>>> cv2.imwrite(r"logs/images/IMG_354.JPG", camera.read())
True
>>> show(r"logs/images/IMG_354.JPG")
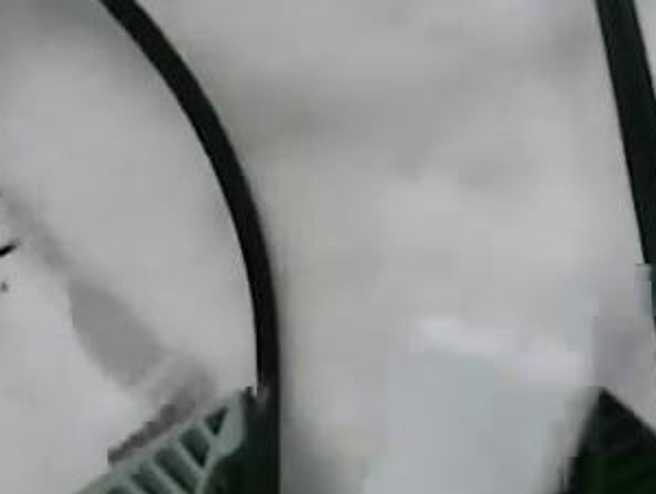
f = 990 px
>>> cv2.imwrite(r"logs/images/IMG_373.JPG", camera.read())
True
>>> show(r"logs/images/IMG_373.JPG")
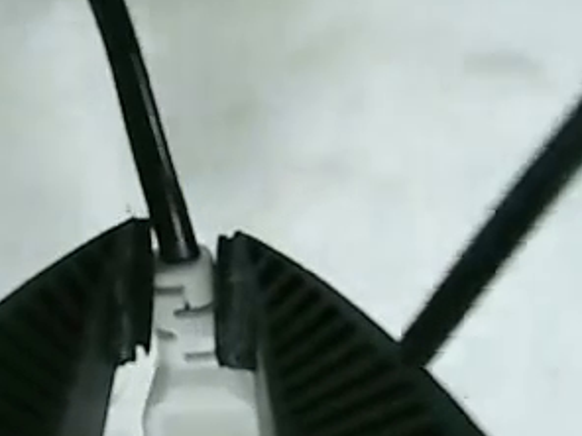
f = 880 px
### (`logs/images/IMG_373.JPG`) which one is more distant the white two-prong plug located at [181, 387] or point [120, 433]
Point [120, 433] is deeper.

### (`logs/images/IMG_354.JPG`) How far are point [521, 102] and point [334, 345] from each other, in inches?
It's about 1.6 inches.

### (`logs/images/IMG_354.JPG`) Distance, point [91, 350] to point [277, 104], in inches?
Just about 1.8 inches.

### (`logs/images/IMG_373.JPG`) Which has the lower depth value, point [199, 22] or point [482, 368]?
Point [199, 22].

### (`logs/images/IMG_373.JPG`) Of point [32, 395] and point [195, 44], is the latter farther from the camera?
Yes.

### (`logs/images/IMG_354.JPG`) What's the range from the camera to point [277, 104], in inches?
Point [277, 104] sits about 5.0 inches away.

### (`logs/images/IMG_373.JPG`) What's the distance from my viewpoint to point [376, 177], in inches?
Looks like 6.6 inches.

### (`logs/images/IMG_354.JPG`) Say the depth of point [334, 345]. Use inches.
Point [334, 345] sits about 5.3 inches away.

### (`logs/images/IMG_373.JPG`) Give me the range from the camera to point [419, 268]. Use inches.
Roughly 6.9 inches from the viewpoint.

